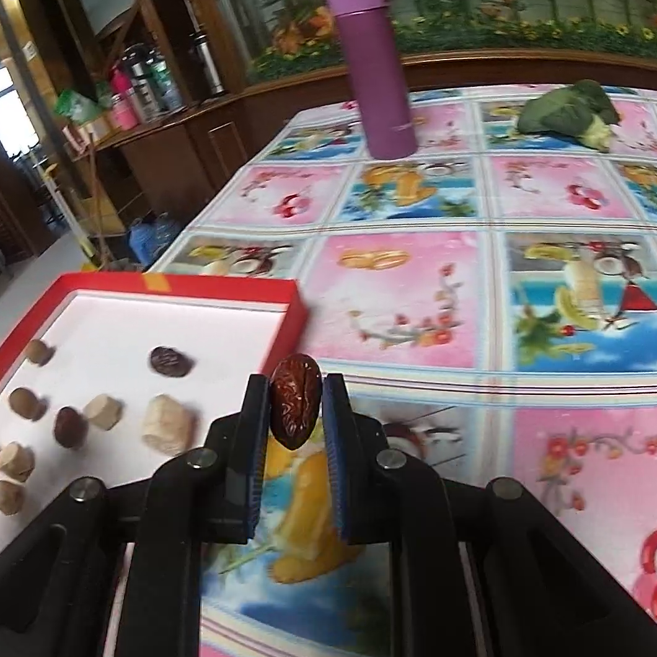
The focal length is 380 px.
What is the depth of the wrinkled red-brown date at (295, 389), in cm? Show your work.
True span ≈ 3.2 cm
Endpoints: (295, 353), (295, 449)
Span in the image = 449 - 353 = 96 px
Depth = focal length * true span / span in the image = 380 * 3.2 / 96 = 12.7 cm
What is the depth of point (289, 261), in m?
0.316
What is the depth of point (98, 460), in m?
0.197
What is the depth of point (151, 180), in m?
1.625
